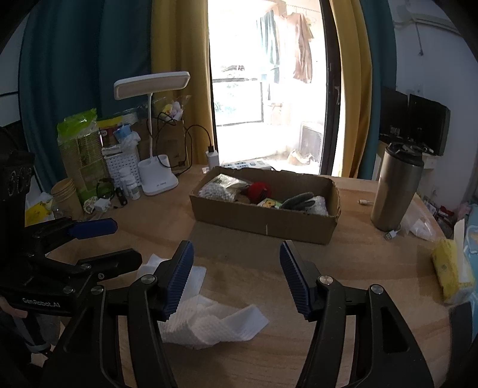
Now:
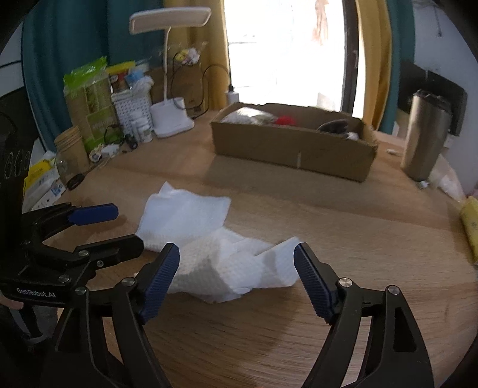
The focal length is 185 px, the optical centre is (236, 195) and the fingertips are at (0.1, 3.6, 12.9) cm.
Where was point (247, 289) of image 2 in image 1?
[216, 342]
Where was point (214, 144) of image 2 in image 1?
[194, 213]
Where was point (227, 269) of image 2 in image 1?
[201, 329]
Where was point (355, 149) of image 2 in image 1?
[317, 221]
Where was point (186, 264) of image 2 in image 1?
[172, 324]
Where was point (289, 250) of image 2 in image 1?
[247, 314]
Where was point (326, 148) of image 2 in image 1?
[290, 221]
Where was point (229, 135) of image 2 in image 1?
[205, 208]
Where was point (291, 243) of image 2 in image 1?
[250, 308]
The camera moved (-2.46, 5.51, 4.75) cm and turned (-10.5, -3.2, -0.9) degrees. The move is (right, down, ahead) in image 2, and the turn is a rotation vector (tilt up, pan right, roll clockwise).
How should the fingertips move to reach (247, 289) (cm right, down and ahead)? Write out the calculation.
Match in image 1: (216, 342)
Lens distortion: too large to triangulate
Depth ≈ 13.3 cm
Right of the camera ≈ 0.9 cm
Down from the camera ≈ 7.5 cm
Offset = (right, down, depth) - fingertips = (0.9, 7.5, 13.3) - (0.1, 3.6, 12.9) = (0.8, 3.9, 0.4) cm
Between the fingers? no
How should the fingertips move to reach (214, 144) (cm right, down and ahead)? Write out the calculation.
Match in image 1: (194, 213)
Lens distortion: too large to triangulate
Depth ≈ 30.5 cm
Right of the camera ≈ -3.6 cm
Down from the camera ≈ -8.8 cm
Offset = (right, down, depth) - fingertips = (-3.6, -8.8, 30.5) - (0.1, 3.6, 12.9) = (-3.7, -12.4, 17.6) cm
Between the fingers? no
